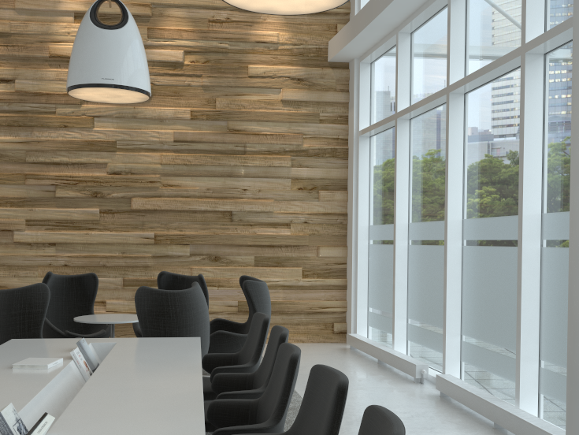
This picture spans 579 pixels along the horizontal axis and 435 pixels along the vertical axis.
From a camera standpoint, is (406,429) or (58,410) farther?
(406,429)

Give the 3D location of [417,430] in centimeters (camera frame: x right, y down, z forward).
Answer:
(106, 175, 565)

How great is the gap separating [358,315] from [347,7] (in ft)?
15.3

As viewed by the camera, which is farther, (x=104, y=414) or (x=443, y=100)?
(x=443, y=100)

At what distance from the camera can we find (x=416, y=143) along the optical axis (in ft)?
28.7

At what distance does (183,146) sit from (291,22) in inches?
98.2

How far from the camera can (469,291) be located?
7.14 m

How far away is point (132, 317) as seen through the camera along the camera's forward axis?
7.51 metres

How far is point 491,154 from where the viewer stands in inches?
266

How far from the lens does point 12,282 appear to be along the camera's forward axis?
401 inches

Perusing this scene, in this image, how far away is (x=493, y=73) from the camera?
6543 mm

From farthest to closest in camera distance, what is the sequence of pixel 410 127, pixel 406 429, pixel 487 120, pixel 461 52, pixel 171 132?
pixel 171 132 → pixel 410 127 → pixel 461 52 → pixel 487 120 → pixel 406 429

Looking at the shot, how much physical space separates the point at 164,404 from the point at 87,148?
299 inches

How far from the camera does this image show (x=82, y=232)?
10308 millimetres

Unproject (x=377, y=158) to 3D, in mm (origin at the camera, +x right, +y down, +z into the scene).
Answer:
(1274, -843, 10127)

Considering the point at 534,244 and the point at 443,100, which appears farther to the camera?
the point at 443,100

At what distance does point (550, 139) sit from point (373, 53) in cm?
467

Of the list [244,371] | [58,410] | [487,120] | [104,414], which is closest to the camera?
[104,414]

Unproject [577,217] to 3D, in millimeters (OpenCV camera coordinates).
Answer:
(1490, 3, 3597)

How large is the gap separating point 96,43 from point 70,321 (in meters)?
3.47

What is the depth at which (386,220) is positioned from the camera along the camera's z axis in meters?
9.72

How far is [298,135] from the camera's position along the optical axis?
10.6 metres

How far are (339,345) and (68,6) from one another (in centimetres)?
636
